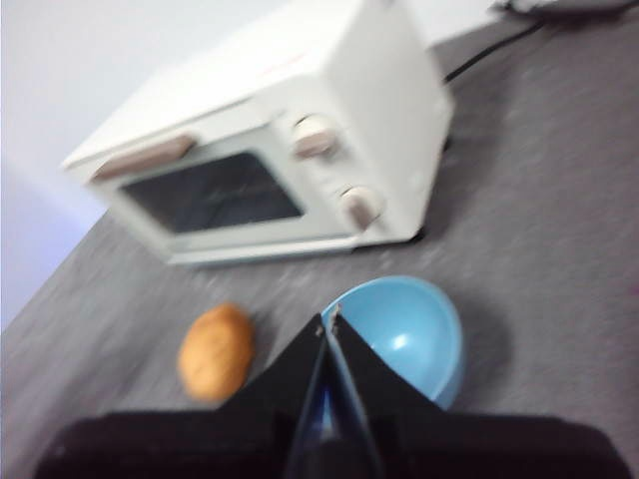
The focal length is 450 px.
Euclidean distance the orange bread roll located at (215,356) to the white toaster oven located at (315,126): 22 cm
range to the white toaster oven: 33 cm
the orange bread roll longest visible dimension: 9 cm
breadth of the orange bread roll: 7 cm
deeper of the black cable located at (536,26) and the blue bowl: the black cable
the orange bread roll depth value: 40 cm
